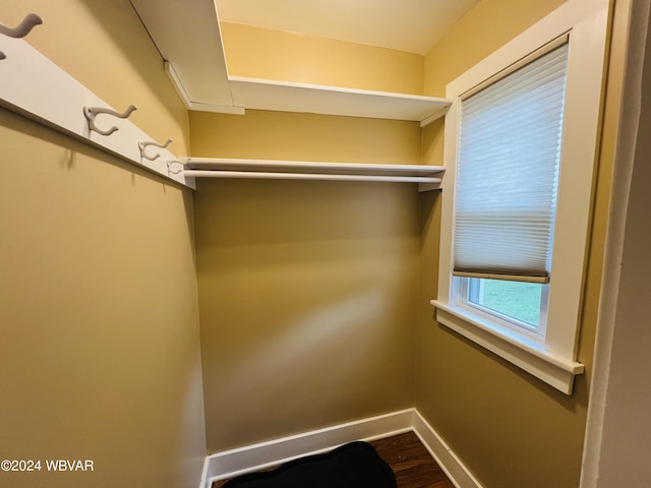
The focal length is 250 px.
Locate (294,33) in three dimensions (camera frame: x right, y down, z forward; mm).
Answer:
(-174, -1186, 1429)

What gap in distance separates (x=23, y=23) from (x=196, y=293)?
132 cm

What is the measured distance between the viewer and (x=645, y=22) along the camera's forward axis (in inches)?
11.6

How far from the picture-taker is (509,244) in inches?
45.1

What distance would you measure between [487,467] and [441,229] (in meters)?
1.25

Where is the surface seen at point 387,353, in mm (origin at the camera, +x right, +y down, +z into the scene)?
(439, 780, 1812)

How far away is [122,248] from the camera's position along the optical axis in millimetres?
671

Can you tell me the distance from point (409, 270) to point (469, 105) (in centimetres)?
103

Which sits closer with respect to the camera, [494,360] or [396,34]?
[494,360]

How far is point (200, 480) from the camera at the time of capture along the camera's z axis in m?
1.42

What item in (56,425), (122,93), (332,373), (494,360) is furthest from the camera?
(332,373)

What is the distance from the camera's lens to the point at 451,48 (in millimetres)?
1403

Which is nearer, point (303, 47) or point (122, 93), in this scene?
point (122, 93)

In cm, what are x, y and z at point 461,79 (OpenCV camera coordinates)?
(71, -86, 133)

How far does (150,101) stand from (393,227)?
1.39 metres

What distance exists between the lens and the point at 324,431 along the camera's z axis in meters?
1.71

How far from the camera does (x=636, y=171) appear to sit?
0.31 metres

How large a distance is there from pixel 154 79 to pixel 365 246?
1312mm

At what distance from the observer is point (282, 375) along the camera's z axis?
5.35 ft

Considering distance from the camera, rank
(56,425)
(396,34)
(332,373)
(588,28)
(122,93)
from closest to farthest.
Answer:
1. (56,425)
2. (122,93)
3. (588,28)
4. (396,34)
5. (332,373)

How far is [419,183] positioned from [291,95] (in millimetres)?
958

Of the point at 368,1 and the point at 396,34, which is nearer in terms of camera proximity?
the point at 368,1

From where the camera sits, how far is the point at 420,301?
1.77 m
